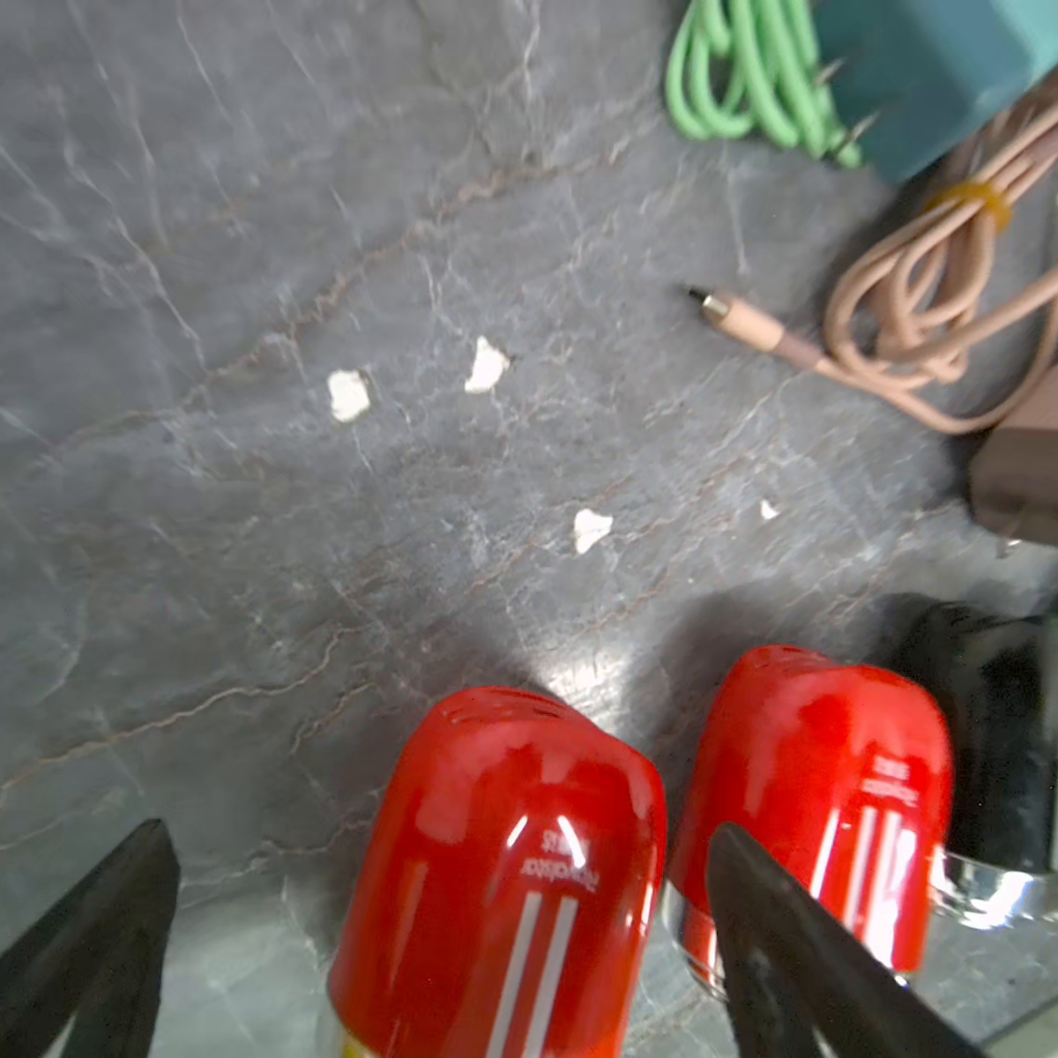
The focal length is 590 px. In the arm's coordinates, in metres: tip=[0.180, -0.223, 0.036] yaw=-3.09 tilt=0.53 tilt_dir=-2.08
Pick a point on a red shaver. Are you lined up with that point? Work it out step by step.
Red shaver: at (500, 824)
Spot straight below the gripper: (444, 857)
Error right in the picture ≈ 0.007 m
Error up in the picture ≈ 0.006 m
Picture right, in the arm's axes = (cos(yaw), sin(yaw)) = (cos(-3.09), sin(-3.09)) = (-0.999, -0.052)
Picture up, in the arm's axes = (-sin(yaw), cos(yaw)) = (0.052, -0.999)
Move = error right · picture right + error up · picture up = 0.007 · (-0.999, -0.052) + 0.006 · (0.052, -0.999) = (-0.007, -0.006) m
Target = tip + move = (0.180, -0.223) + (-0.007, -0.006) = (0.173, -0.229) m
Length of the move = √((-0.007)² + (-0.006)²) = 0.009 m
Lined up (within 0.02 m)? 0.009 < 0.02, so yes
